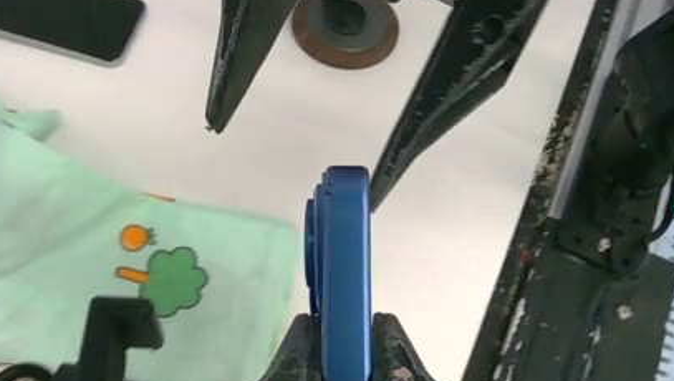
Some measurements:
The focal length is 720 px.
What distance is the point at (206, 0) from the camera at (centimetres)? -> 63
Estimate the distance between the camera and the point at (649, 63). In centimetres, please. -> 49
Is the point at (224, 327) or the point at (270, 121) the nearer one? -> point at (224, 327)
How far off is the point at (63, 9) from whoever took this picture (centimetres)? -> 60
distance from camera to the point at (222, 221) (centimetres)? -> 52
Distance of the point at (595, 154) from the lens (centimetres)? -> 58
